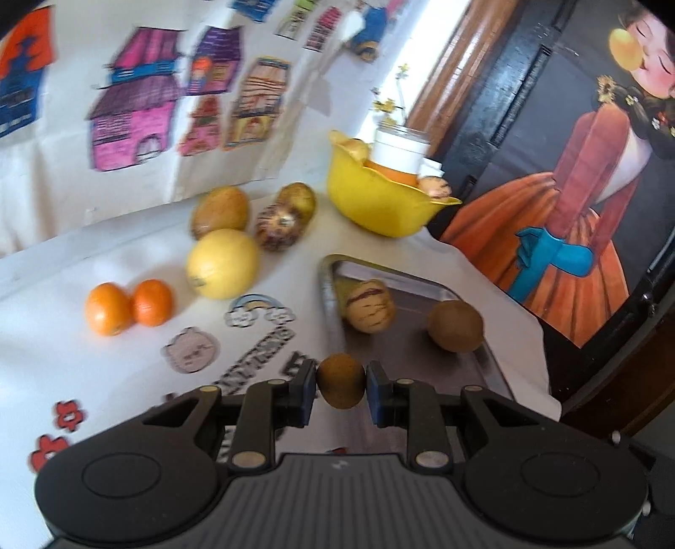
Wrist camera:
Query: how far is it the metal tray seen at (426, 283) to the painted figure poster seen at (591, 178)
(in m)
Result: 0.622 m
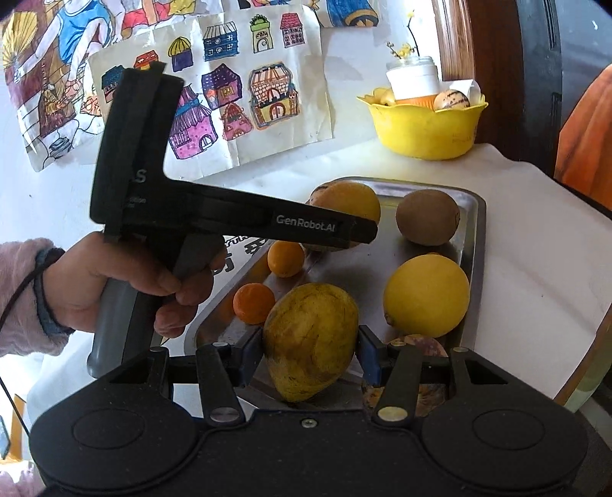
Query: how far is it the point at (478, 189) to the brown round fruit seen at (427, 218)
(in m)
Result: 0.158 m
